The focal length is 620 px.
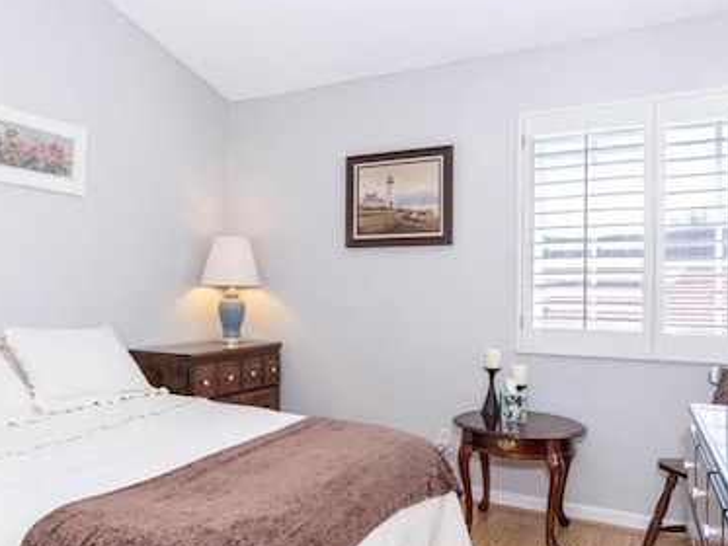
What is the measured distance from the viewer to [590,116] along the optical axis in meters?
3.37

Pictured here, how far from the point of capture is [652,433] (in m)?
3.22

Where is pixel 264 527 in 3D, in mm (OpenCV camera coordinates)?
(-234, 594, 1412)

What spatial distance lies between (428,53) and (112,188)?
1941 mm

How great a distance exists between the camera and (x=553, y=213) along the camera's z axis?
340 cm

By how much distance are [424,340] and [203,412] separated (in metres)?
1.56

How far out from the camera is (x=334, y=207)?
4.00m

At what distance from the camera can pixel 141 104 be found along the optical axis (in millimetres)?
3635

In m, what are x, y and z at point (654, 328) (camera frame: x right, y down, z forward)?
(1.40, 0.28, 3.20)

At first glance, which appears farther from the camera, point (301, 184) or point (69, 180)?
point (301, 184)

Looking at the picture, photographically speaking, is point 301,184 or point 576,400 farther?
point 301,184

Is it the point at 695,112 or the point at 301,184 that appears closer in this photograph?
the point at 695,112

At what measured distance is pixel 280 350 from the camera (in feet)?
13.4

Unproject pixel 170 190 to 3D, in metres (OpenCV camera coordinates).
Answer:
(-1.22, -0.52, 3.85)

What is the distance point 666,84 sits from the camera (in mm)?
3238

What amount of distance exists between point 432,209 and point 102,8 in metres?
2.16

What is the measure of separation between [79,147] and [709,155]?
3.11 m

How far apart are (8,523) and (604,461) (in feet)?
9.35

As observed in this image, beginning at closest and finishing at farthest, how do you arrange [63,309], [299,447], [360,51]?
1. [299,447]
2. [63,309]
3. [360,51]

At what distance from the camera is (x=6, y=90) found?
2854 mm

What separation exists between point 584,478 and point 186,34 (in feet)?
10.9

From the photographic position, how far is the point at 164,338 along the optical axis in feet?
12.4

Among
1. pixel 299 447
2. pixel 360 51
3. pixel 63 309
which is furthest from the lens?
pixel 360 51
